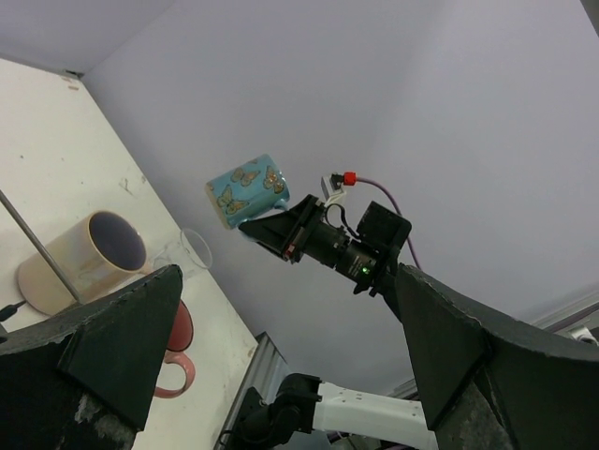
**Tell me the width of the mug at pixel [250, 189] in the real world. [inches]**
around 3.1 in

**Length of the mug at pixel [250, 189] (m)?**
around 0.112 m

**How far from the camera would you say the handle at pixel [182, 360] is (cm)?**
around 42.3 cm

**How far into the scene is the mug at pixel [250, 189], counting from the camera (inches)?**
around 21.4 in

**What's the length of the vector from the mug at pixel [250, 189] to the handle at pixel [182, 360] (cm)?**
around 25.0 cm

